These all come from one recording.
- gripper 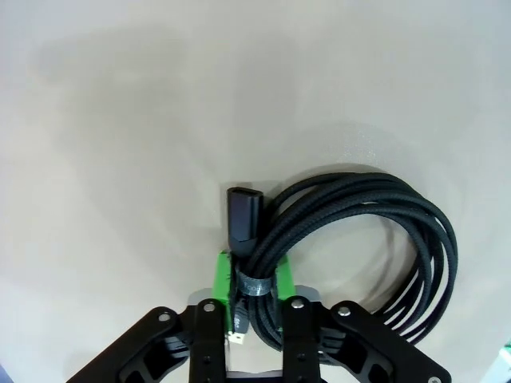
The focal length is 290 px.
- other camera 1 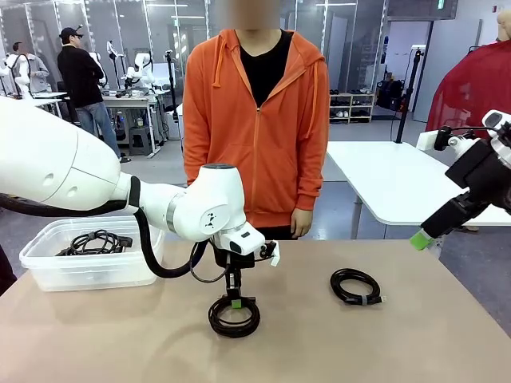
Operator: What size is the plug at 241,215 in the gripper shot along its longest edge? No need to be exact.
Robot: Looks like 3 centimetres.
